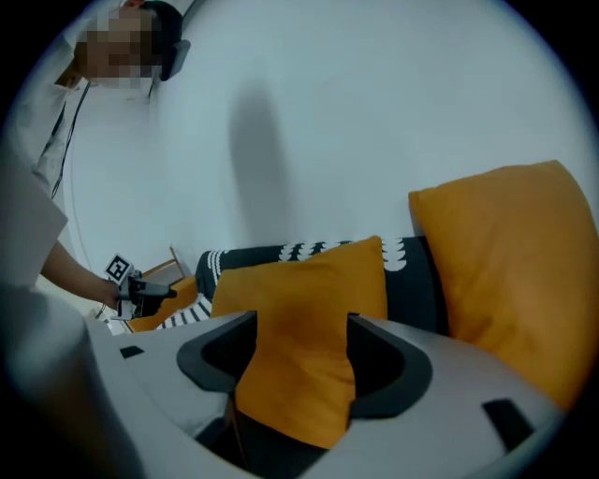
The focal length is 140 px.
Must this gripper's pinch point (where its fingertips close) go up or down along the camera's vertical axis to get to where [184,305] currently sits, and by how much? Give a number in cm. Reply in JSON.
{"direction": "down", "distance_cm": 34.3}

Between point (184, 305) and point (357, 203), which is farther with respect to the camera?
point (184, 305)

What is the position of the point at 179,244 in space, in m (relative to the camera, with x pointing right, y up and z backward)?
(-1.062, -0.020, -1.025)

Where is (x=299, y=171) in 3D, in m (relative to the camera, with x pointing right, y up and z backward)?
(-0.002, 0.194, -0.364)

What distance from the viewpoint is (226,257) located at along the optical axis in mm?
606

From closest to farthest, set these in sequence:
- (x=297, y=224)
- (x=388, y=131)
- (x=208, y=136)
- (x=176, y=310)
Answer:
(x=388, y=131) → (x=297, y=224) → (x=208, y=136) → (x=176, y=310)

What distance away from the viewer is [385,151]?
0.244 metres

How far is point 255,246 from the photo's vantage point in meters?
0.533

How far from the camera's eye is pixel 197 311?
648 mm

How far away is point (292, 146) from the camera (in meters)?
0.344

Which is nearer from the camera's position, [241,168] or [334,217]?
[334,217]

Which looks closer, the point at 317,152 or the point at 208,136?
the point at 317,152

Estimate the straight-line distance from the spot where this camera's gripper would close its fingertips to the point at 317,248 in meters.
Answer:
0.264

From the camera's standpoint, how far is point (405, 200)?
0.257m

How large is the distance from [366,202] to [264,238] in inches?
13.96

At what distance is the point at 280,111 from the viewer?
318mm

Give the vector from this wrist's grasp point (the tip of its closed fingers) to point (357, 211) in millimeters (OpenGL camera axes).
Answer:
(144, 126, -216)

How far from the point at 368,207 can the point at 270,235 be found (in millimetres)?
323

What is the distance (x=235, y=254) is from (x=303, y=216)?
350mm

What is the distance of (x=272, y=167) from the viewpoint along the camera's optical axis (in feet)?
1.316

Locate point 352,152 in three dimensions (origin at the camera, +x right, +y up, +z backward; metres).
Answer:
(0.119, 0.204, -0.280)

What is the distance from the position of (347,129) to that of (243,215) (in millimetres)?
456

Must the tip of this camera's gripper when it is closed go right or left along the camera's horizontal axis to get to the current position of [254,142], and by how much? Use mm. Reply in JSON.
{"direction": "left", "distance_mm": 145}

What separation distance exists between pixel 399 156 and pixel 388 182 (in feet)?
0.199

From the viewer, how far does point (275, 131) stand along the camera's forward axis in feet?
1.147

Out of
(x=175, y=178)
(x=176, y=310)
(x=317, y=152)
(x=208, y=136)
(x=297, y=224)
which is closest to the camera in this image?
(x=317, y=152)

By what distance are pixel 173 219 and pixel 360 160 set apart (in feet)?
4.727
